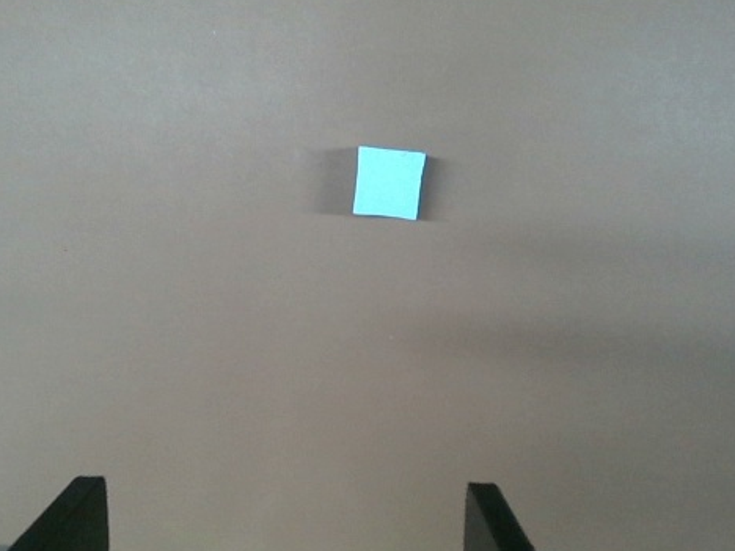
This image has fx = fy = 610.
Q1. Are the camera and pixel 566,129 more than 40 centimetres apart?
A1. yes

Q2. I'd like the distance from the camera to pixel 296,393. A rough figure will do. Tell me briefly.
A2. 65 centimetres or so.

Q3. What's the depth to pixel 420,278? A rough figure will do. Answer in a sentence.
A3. The depth is 62 centimetres.

